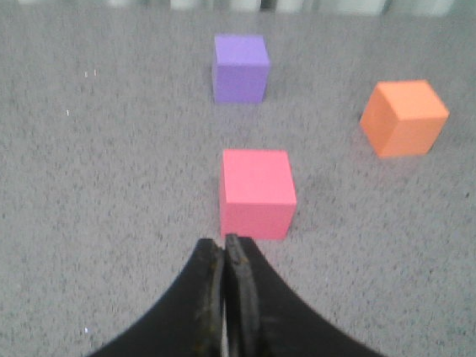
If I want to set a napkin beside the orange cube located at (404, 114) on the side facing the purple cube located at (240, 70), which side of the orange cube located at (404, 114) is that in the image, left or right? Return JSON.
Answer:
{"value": "left"}
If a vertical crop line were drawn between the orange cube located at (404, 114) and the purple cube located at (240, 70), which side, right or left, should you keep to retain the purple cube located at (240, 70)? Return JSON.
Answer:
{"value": "left"}
